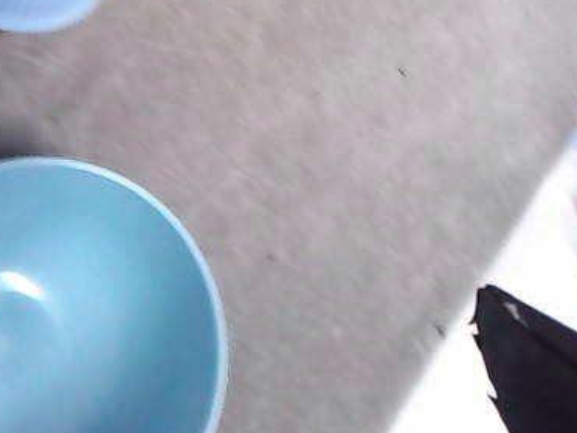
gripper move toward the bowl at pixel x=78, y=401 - left by 1.9 in, then down by 4.1 in, then forward by 3.9 in
